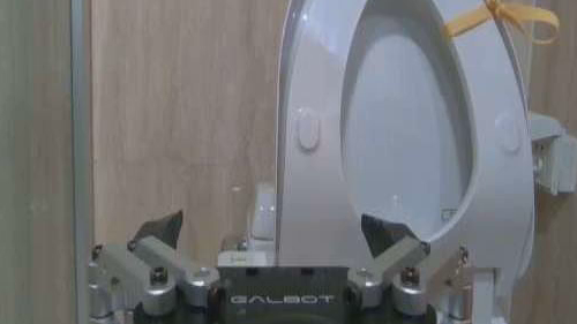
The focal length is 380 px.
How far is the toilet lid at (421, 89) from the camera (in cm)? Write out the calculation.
Physical span ≈ 34.6 cm
Opposite edges: (280, 87), (523, 91)
Span in the image = √((523 − 280)² + (91 − 87)²) = 243 px
Depth = focal length × physical span ÷ span in the image = 380 × 34.6 ÷ 243 = 54.1 cm
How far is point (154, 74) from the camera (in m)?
0.84
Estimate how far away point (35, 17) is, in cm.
76.0
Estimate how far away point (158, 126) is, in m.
0.85
